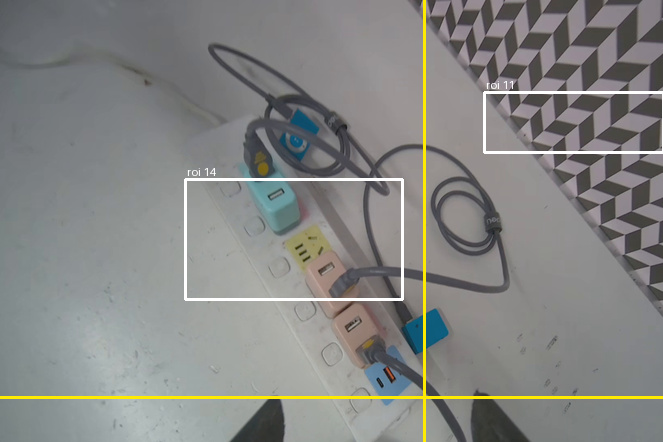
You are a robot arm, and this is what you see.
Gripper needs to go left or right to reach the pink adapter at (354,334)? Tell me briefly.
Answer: Easy: left.
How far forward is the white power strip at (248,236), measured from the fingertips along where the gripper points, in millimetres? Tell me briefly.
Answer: Roughly 162 millimeters ahead of the tips.
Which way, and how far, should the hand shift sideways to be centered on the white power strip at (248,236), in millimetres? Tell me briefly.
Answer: Roughly 106 millimeters left.
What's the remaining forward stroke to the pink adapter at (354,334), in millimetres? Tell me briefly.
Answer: That'd be 110 millimeters.
